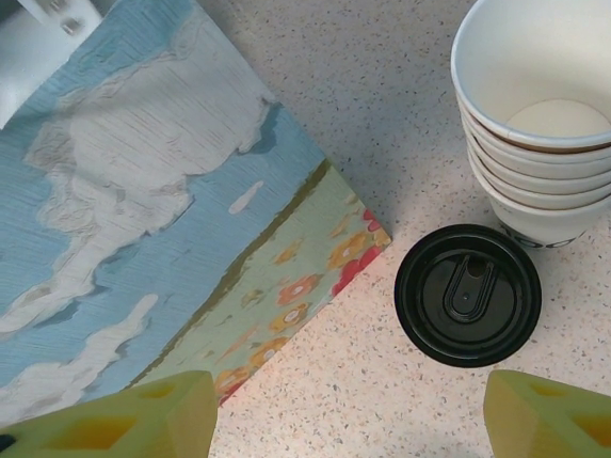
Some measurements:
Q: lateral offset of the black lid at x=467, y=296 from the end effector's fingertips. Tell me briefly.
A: Estimate: 3.2 in to the right.
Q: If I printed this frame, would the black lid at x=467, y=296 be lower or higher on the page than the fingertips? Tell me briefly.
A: The black lid at x=467, y=296 is higher in the frame.
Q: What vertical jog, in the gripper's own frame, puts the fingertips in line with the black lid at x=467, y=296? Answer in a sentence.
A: It's 3.4 in down in the gripper's frame.
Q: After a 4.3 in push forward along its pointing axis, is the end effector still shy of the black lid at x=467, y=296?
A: yes
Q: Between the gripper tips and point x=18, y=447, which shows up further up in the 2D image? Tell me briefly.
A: The gripper tips are further up in the 2D image.
